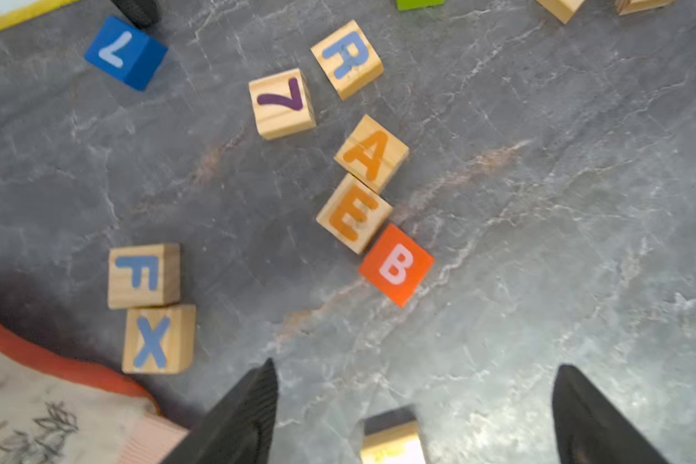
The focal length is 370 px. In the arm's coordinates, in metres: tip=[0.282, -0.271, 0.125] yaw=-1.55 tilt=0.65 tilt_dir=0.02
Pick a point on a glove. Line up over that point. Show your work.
Glove: pixel (53, 436)
Where the gripper would land: (400, 315)
Gap right in the image ≈ -0.170 m
Gap up in the image ≈ -0.049 m
Image right, in the arm's axes = (cos(yaw), sin(yaw)) = (cos(-1.55), sin(-1.55)) = (0.021, -1.000)
Image up, in the arm's axes = (-sin(yaw), cos(yaw)) = (1.000, 0.021)
Move = gap right · image right + gap up · image up = -0.170 · (0.021, -1.000) + (-0.049) · (1.000, 0.021) = (-0.053, 0.169) m
Target = tip + move = (0.282, -0.271) + (-0.053, 0.169) = (0.229, -0.102) m
Length of the move = √((-0.053)² + 0.169²) = 0.177 m
Lined up to begin with (within 0.02 m)? 0.177 ≥ 0.02, so no
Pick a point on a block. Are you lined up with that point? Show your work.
Block: pixel (123, 52)
Where the gripper would land: (400, 315)
Gap right in the image ≈ -0.156 m
Gap up in the image ≈ 0.137 m
Image right, in the arm's axes = (cos(yaw), sin(yaw)) = (cos(-1.55), sin(-1.55)) = (0.021, -1.000)
Image up, in the arm's axes = (-sin(yaw), cos(yaw)) = (1.000, 0.021)
Move = gap right · image right + gap up · image up = -0.156 · (0.021, -1.000) + 0.137 · (1.000, 0.021) = (0.134, 0.159) m
Target = tip + move = (0.282, -0.271) + (0.134, 0.159) = (0.416, -0.112) m
Length of the move = √(0.134² + 0.159²) = 0.208 m
Lined up (within 0.02 m)? 0.208 ≥ 0.02, so no
